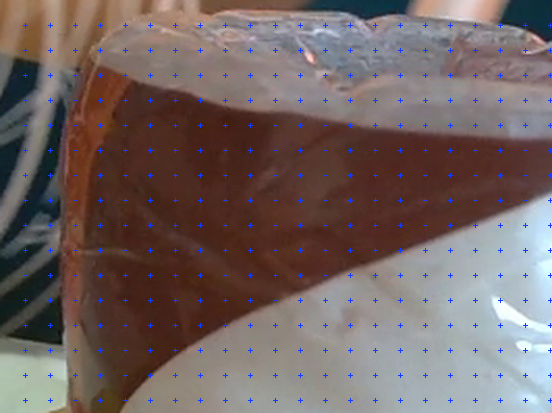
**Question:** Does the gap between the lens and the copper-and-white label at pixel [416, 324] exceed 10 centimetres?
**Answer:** nope

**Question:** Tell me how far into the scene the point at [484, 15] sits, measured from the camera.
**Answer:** 39.4 centimetres

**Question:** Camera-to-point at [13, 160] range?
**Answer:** 41.6 centimetres

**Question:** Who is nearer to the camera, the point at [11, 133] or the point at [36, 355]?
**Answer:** the point at [36, 355]

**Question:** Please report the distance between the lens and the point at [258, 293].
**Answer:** 5.6 centimetres

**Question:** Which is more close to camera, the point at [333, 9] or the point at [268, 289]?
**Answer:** the point at [268, 289]

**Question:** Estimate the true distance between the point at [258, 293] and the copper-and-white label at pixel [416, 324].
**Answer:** 1.1 centimetres

